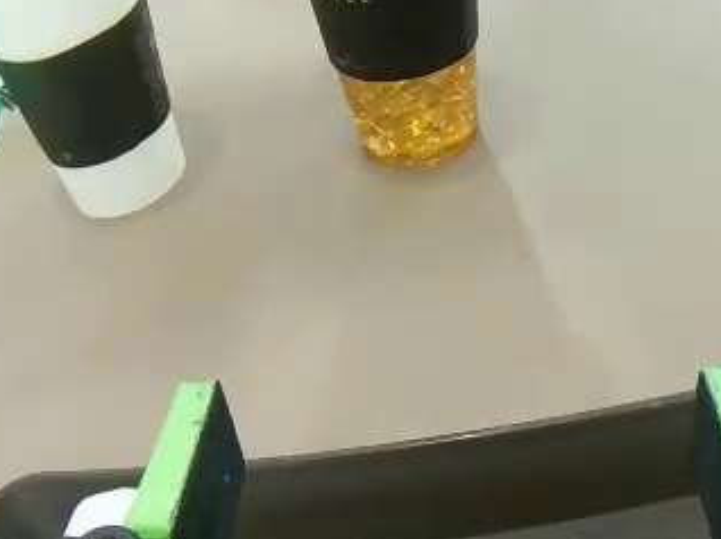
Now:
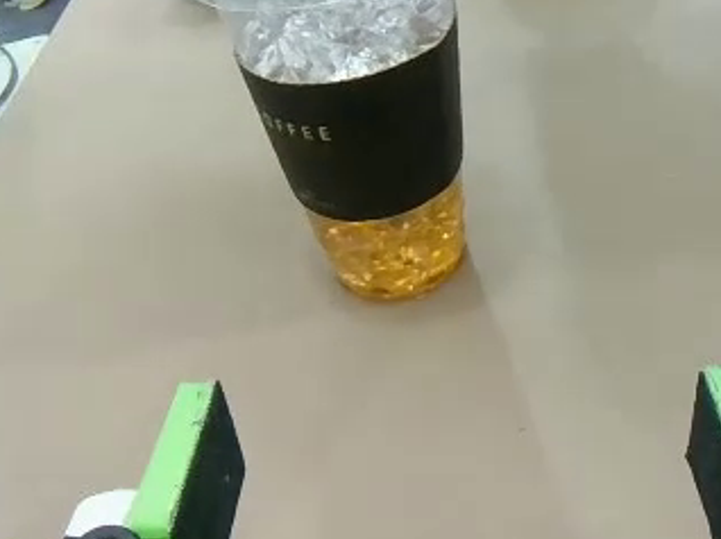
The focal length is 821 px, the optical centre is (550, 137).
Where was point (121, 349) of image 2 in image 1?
[167, 213]
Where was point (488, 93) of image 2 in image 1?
[500, 16]
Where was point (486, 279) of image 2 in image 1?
[497, 148]
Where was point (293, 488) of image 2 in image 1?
[320, 309]
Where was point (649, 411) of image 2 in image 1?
[637, 246]
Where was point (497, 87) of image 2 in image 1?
[508, 11]
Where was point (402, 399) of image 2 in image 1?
[420, 239]
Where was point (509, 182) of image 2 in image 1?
[517, 80]
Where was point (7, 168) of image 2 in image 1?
hidden
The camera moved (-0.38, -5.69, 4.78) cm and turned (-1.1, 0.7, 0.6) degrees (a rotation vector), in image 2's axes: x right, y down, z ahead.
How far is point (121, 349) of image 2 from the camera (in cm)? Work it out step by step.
Match in image 1: (167, 213)
Lens distortion: too large to triangulate
Depth: about 29.4 cm
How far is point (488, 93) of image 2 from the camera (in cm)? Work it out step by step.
Match in image 1: (500, 16)
Lens distortion: small
Without the rotation = (500, 16) rotated by (1.1, -0.7, -0.6) degrees = (488, 0)
Shift in y = 0 - 93 = -93 px
Pixels from centre = 0 - 137 = -137 px
Depth = (focal length * move down - pixels from centre * move ahead) / shift = (821 * (-5.69) - (-137) * 4.78) / (-93) = (-4671.49 - (-654.86)) / (-93) = -4016.63 / (-93) = 43.2 cm
